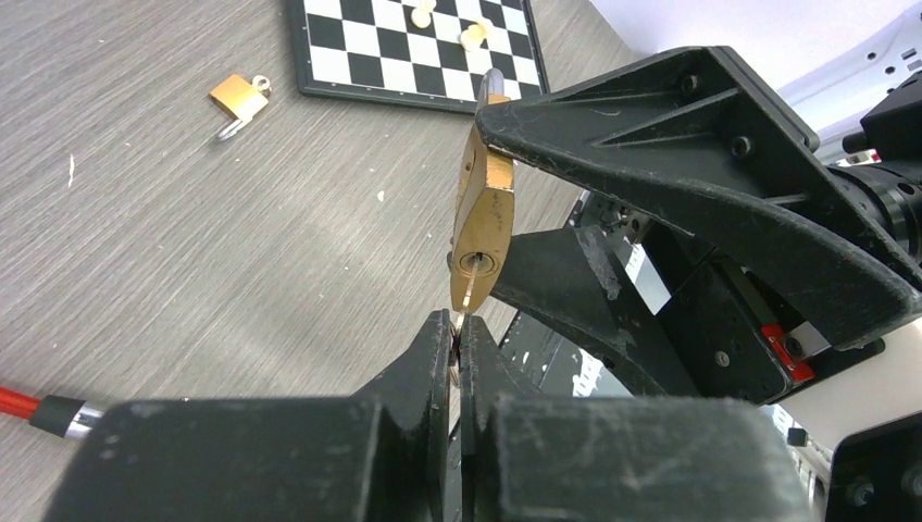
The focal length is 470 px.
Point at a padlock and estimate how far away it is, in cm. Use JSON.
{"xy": [241, 95], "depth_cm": 40.8}
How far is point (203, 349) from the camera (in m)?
0.36
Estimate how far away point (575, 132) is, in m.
0.14
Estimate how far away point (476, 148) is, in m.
0.15
